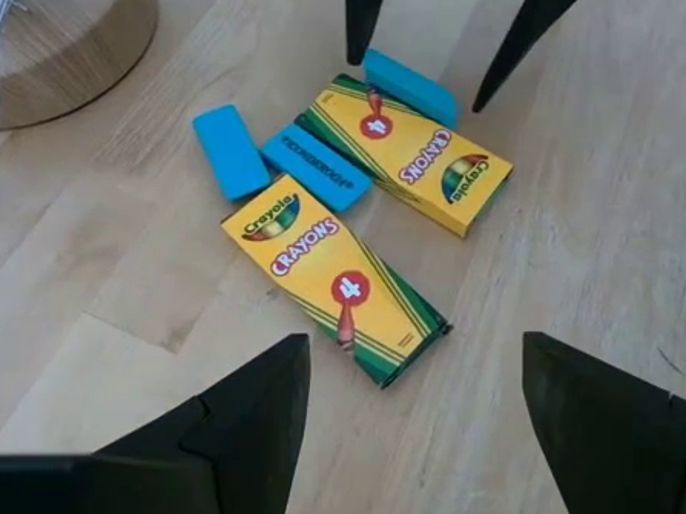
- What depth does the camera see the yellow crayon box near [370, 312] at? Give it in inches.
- 7.4 inches from the camera.
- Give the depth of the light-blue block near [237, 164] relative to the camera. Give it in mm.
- 224 millimetres from the camera.
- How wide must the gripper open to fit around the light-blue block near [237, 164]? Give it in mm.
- 21 millimetres wide.
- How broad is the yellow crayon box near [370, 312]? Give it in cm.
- That'd be about 3.5 centimetres.
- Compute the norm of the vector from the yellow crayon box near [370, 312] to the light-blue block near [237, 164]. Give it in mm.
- Roughly 94 millimetres.
